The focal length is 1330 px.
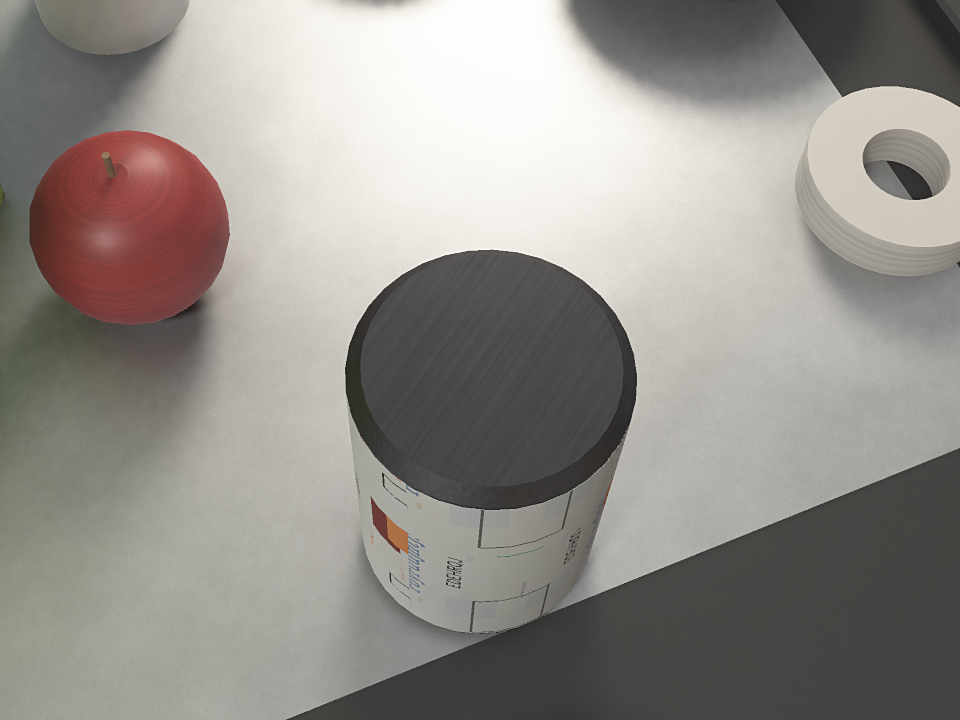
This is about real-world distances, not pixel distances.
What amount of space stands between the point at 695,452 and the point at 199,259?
0.575ft

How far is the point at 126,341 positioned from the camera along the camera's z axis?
45.7 centimetres

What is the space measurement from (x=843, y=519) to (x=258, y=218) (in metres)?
0.23

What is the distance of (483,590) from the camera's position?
1.221 feet

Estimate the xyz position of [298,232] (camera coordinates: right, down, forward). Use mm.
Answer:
(-66, -46, 481)

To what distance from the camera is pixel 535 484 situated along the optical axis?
31.9cm

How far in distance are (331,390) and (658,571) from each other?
0.408ft

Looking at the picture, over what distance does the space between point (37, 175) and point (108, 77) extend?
0.167ft

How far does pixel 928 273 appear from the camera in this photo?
18.97 inches

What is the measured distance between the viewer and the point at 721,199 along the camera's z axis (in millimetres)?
495

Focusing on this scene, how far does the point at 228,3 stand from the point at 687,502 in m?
0.27

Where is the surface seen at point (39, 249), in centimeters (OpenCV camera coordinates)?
(-14.0, -3.5, 42.4)

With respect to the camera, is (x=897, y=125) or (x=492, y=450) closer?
(x=492, y=450)

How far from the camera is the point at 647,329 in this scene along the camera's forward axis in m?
0.47

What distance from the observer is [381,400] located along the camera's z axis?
0.33 metres

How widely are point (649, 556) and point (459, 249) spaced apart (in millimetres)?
131

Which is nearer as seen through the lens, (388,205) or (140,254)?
(140,254)

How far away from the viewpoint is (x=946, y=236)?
0.47 metres

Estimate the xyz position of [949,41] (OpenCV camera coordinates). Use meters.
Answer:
(0.187, -0.127, 0.531)

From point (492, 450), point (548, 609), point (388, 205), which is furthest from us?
point (388, 205)

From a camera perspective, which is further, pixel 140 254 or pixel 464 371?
pixel 140 254

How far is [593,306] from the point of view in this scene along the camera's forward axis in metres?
0.34

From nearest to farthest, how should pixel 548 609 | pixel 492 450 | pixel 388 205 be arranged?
pixel 492 450 < pixel 548 609 < pixel 388 205
